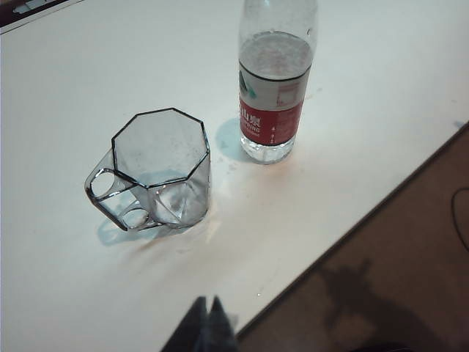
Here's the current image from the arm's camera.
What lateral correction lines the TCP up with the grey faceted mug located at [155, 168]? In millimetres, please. left 85 millimetres
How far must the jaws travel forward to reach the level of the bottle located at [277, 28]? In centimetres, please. 21.8 centimetres
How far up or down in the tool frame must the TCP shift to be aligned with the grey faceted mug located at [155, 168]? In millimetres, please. down 86 millimetres
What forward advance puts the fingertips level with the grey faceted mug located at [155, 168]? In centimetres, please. 25.2 centimetres
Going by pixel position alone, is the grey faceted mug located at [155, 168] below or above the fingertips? above
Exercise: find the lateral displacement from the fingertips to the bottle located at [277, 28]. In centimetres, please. right 3.6 centimetres
